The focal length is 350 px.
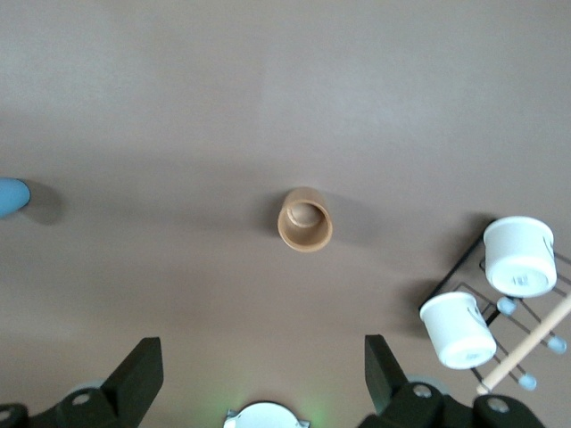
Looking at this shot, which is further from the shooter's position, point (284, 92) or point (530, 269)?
point (284, 92)

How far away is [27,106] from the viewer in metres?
0.607

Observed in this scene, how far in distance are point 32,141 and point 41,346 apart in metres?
0.435

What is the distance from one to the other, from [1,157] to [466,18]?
0.842 metres

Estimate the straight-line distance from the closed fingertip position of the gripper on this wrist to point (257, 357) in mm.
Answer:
602

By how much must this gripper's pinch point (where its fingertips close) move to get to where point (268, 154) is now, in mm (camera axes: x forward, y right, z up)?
(446, -24, 167)

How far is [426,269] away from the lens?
0.651 meters

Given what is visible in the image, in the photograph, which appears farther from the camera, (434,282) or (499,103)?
(434,282)

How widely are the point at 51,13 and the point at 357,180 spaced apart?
0.584 metres

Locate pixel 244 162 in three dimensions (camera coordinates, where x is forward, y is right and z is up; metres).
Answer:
(0.615, -0.076, 0.094)

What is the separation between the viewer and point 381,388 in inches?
4.75

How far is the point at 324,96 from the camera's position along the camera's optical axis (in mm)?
581

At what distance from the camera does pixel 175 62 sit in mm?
577

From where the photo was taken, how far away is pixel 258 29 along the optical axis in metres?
0.558

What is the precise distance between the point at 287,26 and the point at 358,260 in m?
0.425

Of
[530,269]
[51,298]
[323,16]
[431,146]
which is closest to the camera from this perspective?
[530,269]

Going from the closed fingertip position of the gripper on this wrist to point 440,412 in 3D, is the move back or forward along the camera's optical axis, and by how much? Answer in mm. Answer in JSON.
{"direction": "back", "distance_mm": 68}

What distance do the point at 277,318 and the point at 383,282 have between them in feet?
0.725

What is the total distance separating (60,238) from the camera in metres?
0.668

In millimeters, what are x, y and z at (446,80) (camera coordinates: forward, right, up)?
(565, 262, 222)

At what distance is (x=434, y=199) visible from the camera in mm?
616

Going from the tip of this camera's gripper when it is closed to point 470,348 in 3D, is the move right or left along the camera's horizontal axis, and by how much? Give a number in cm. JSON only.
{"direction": "right", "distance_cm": 28.1}

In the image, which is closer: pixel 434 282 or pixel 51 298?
pixel 434 282

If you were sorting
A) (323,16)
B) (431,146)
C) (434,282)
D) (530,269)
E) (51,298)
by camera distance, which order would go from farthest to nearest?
(51,298) > (434,282) > (431,146) > (323,16) > (530,269)

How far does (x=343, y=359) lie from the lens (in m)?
0.708

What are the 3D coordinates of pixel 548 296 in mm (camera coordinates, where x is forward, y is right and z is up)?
(644, 491, -153)

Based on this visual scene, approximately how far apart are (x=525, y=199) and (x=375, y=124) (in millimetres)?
303
